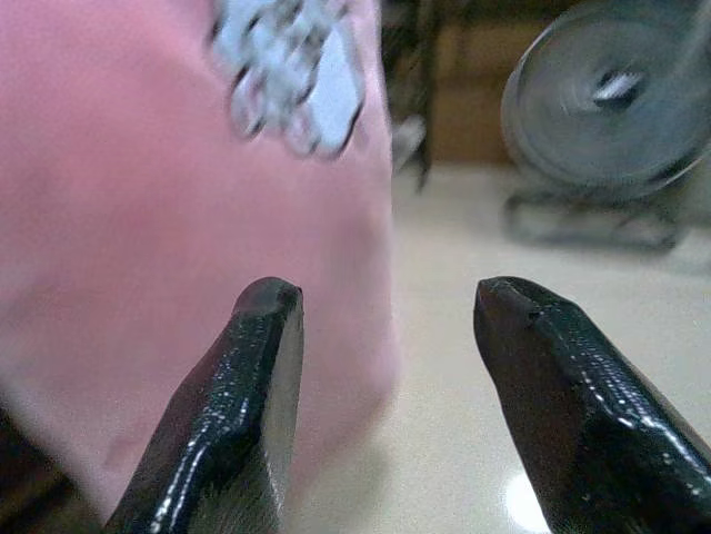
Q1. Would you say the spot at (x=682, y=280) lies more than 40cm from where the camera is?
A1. Yes

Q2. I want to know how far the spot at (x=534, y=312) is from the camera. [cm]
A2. Approx. 7.5cm

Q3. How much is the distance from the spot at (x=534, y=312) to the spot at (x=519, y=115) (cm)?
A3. Approx. 108.0cm

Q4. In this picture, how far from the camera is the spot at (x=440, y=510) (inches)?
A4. Approx. 23.8in

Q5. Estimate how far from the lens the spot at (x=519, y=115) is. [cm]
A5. Approx. 103.7cm

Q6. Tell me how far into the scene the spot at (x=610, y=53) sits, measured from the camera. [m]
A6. Approx. 0.976m

